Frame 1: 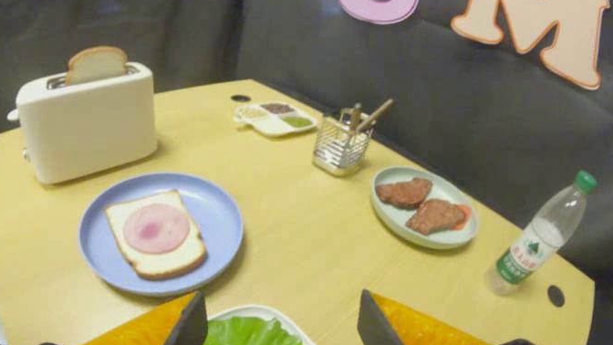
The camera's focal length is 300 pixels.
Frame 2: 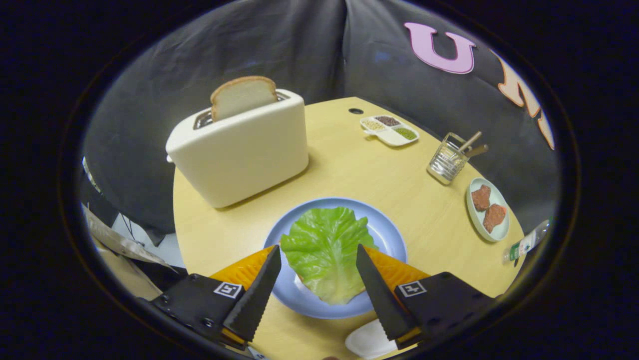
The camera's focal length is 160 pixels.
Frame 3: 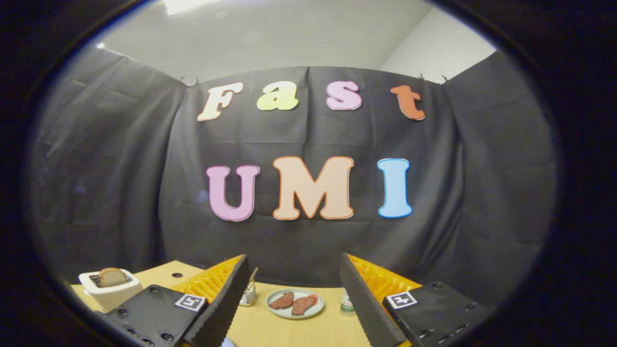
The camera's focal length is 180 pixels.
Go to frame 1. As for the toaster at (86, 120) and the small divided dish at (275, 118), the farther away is the small divided dish.
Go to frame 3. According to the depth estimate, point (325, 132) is 786 mm from the camera.
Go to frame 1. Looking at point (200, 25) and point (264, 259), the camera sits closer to point (264, 259).
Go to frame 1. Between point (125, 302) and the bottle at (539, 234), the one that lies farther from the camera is the bottle at (539, 234).
